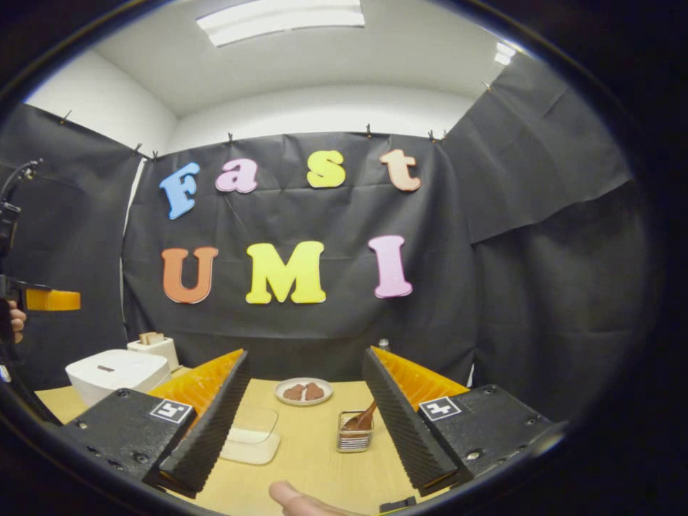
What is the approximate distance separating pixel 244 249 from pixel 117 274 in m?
0.69

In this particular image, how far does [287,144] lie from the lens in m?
1.19

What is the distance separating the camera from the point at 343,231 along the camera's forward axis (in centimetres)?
107.1

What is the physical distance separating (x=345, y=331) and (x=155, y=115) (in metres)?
2.65

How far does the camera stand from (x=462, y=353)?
36.43 inches

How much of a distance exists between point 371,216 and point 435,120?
4.604ft

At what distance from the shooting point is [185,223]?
0.93 m

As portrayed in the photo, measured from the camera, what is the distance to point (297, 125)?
1522mm

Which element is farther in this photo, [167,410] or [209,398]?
[209,398]

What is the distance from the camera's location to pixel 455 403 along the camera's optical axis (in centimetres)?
7.0

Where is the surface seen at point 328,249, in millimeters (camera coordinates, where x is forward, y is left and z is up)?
(1047, 69, 42)

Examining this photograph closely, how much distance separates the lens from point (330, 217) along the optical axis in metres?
1.09

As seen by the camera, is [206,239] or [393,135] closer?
[206,239]

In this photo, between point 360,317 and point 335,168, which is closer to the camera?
point 360,317

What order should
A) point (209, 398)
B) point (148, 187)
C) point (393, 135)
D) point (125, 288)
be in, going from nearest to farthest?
point (209, 398) < point (125, 288) < point (148, 187) < point (393, 135)

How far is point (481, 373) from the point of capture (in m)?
0.82

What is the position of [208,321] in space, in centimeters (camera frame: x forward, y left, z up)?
(85.3, 58.7, -32.2)

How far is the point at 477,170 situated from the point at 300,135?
1050 mm

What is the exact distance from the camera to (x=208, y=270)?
2.993ft

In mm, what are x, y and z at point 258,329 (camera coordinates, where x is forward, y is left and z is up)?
(912, 364, -356)

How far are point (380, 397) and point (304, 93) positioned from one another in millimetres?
2492

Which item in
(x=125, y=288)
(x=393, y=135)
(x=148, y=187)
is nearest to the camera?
(x=125, y=288)

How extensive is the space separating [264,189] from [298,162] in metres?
0.27
